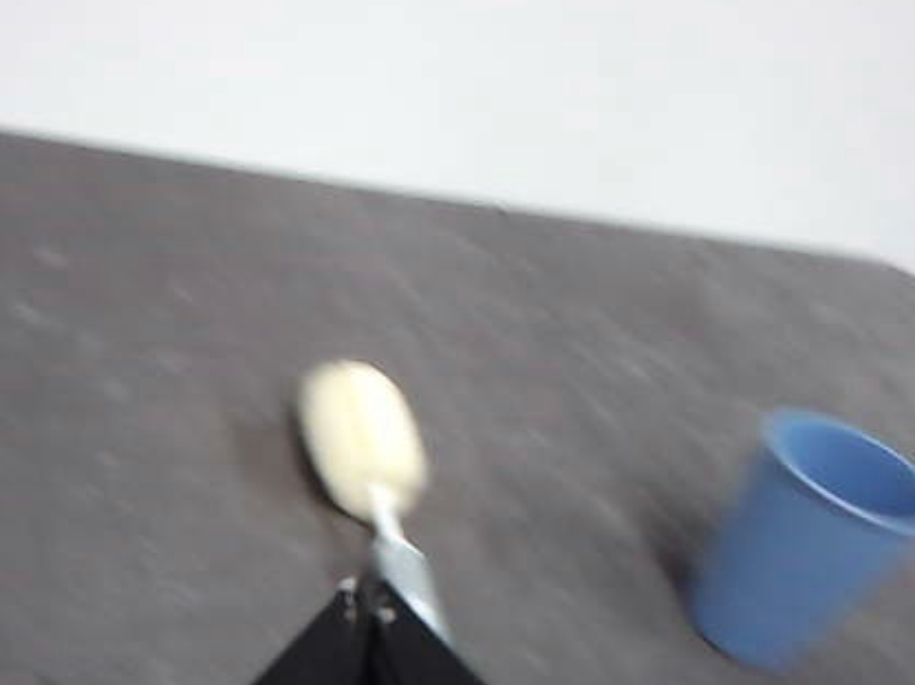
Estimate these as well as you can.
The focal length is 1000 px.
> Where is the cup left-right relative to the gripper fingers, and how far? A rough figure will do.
right 0.20 m
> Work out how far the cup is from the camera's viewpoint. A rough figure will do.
0.43 m
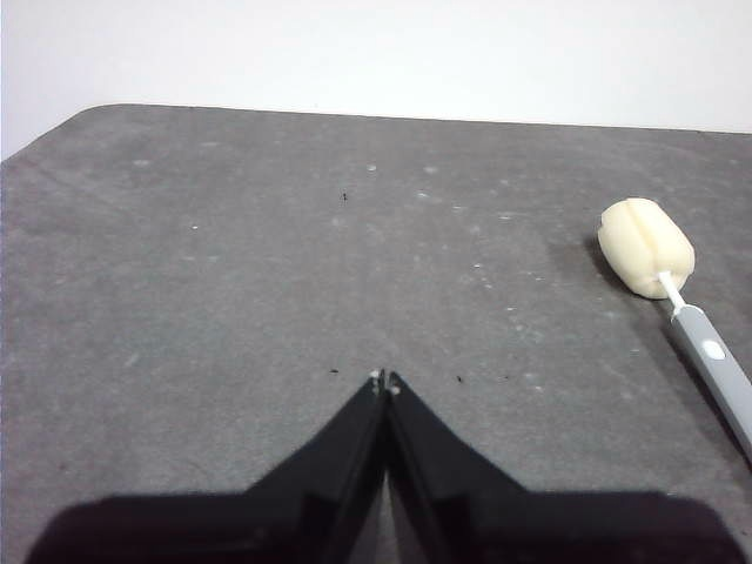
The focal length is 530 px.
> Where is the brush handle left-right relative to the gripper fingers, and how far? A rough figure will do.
right 0.19 m
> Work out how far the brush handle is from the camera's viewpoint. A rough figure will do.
0.30 m
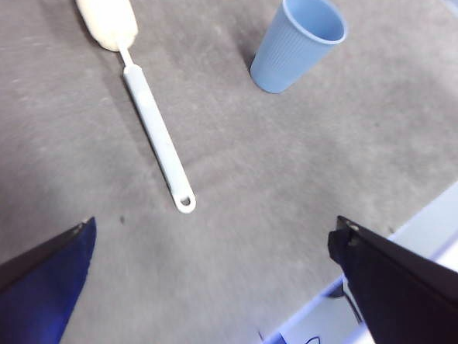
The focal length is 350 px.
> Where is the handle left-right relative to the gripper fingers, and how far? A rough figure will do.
left 0.05 m
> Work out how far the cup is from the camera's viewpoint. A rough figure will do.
0.43 m
